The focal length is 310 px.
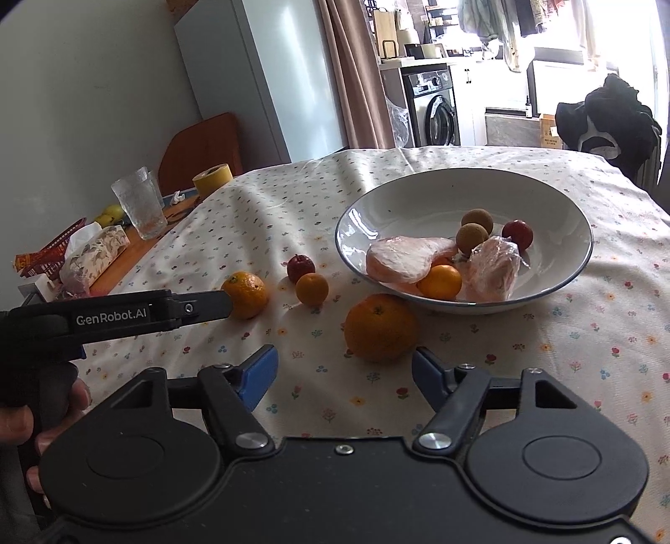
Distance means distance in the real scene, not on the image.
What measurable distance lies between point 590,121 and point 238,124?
52.95 inches

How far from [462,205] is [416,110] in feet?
4.960

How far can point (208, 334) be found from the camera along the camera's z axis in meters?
0.241

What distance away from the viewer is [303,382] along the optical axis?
0.184 metres

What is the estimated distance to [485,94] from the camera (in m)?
2.213

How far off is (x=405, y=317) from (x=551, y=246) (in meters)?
0.145

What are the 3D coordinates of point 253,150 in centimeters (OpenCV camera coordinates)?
(-35.0, -48.7, 110.9)

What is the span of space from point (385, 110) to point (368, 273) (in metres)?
1.293

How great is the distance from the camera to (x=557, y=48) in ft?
4.781

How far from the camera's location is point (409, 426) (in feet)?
0.478

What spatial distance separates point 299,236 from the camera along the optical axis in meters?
0.335

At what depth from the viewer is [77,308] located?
0.097 metres

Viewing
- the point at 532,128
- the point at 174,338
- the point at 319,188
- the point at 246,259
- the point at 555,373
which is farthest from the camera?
the point at 532,128

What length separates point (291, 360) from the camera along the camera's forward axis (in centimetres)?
19.9

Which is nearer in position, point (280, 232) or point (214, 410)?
point (214, 410)

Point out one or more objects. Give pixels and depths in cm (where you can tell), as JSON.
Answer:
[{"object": "red fruit", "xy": [300, 267], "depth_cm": 26.0}, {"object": "mandarin", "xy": [246, 294], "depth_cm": 23.4}, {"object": "tissue box", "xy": [95, 259], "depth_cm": 41.5}, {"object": "white bowl", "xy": [557, 276]}, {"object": "glass", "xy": [139, 203]}, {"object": "red basket", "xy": [45, 251]}]

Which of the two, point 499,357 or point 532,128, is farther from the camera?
point 532,128

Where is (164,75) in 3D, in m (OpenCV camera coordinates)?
(-0.800, -0.896, 1.004)
